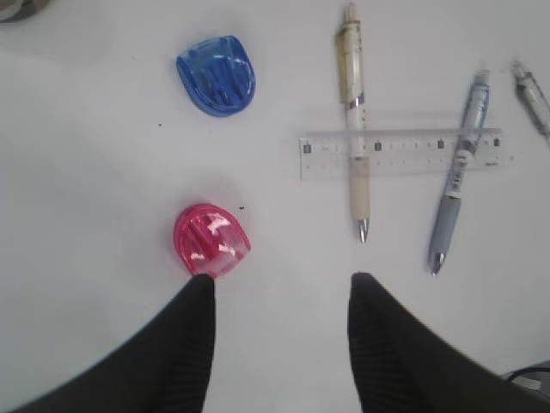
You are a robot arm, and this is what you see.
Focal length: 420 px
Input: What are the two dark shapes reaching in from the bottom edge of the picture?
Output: Gripper fingers
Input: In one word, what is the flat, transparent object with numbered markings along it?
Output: Ruler
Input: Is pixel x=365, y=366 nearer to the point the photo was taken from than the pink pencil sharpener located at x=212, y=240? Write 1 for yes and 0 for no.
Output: 1
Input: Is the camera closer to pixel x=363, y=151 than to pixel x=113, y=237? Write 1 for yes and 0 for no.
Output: 0
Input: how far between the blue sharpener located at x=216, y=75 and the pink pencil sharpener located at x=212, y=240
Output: Close to 8.8 cm.
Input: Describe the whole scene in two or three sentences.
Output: Several stationery items lie on a white surface, including pens, a clear ruler, and two small rounded plastic objects, one blue and one pink, that look like sharpeners. The ruler crosses two of the pens on the right side. Two dark gripper fingers reach in from the bottom edge.
